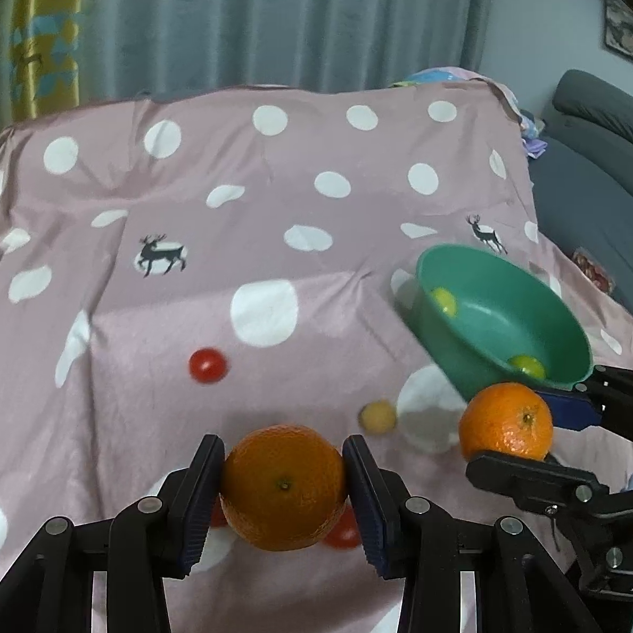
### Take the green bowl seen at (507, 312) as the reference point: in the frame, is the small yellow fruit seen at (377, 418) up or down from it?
down

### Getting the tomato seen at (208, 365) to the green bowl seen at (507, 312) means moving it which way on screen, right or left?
right

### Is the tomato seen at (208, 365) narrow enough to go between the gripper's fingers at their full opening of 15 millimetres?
no

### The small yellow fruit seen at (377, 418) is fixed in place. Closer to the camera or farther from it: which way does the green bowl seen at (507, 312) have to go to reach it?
closer

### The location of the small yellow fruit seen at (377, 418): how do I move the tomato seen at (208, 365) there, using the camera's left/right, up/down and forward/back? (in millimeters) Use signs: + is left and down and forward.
(-127, 38, -21)

